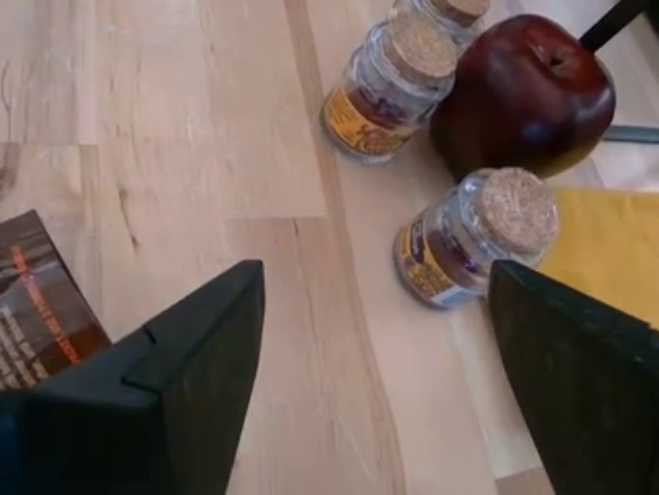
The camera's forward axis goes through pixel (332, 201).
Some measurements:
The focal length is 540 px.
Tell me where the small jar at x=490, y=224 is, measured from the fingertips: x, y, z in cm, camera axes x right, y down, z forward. (4.3, -0.9, 6.9)
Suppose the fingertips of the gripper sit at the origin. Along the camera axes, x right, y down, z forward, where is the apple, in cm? (6.3, -4.9, 9.6)
